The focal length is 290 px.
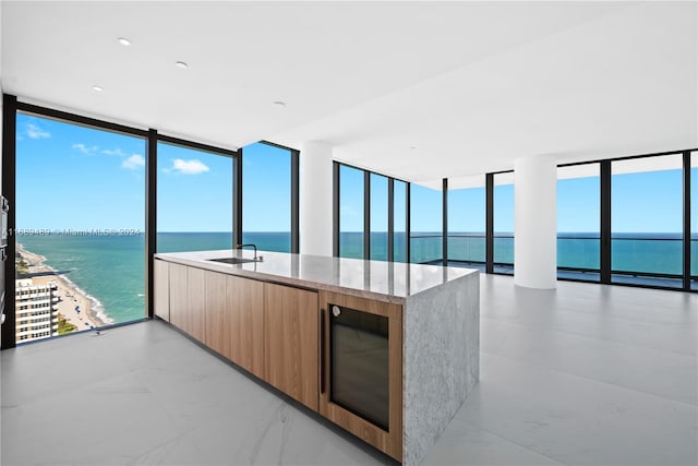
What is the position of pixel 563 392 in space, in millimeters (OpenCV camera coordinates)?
(1484, 1103, 2021)

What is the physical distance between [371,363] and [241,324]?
1204 mm

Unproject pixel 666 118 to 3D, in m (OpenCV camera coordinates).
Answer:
(4.15, -1.49, 3.81)

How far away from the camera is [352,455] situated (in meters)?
1.46

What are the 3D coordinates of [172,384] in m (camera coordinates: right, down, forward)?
(-1.30, 1.12, 2.16)

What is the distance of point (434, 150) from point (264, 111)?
3.19 m

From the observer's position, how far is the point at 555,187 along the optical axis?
5.93 m

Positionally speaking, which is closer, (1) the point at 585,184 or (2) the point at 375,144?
(2) the point at 375,144

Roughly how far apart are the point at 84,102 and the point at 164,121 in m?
0.72

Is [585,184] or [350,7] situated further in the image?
[585,184]

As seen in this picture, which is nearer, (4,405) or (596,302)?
(4,405)

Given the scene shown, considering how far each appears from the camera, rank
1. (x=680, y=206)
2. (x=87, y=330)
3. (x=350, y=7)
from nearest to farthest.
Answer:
(x=350, y=7) < (x=87, y=330) < (x=680, y=206)

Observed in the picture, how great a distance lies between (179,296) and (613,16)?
170 inches

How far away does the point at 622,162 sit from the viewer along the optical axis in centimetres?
606

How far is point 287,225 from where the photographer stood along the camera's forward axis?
5516 millimetres

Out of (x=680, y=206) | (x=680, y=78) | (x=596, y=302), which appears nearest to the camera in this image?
(x=680, y=78)

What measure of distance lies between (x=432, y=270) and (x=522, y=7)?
1677 mm

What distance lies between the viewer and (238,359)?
227 cm

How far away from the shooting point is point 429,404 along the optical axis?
1.47 metres

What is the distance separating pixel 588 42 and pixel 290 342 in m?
3.04

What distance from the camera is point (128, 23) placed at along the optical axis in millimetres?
1831

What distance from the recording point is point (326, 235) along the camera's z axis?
185 inches

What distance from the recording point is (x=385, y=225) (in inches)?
304
